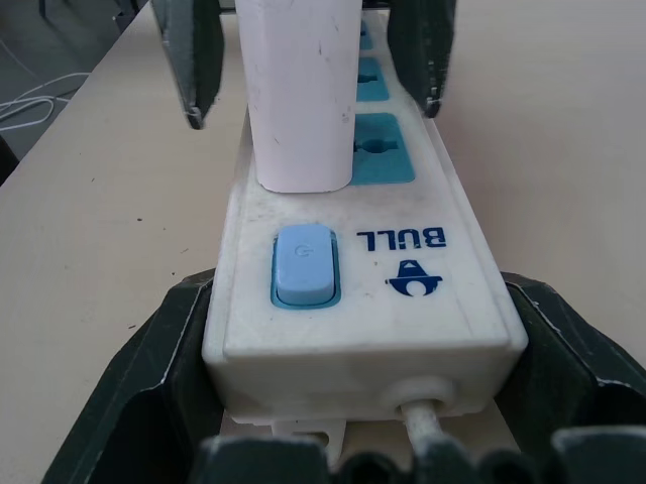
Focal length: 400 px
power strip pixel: (363, 293)
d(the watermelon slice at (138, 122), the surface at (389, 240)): Not visible.
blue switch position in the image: (302, 265)
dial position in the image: Can't see any dial.
